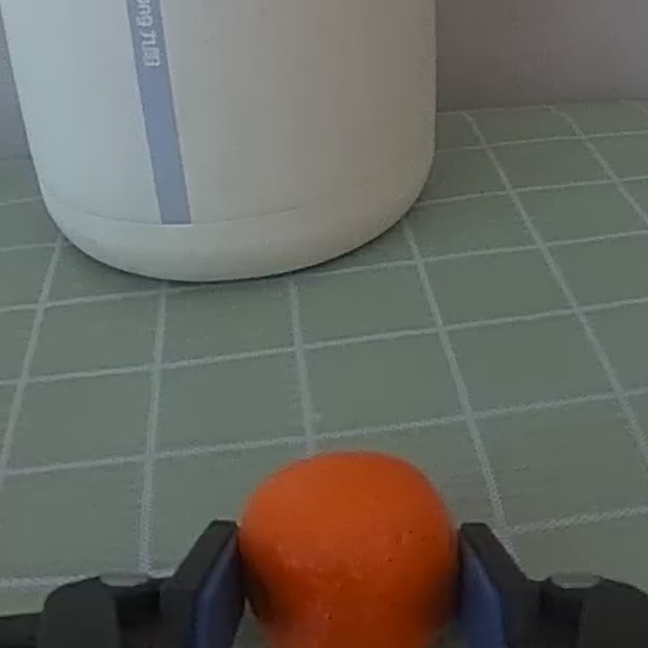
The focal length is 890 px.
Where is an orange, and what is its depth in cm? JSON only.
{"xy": [346, 542], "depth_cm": 11.7}
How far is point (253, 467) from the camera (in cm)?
19.6
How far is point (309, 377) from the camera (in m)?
0.219
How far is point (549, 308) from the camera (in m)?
0.235
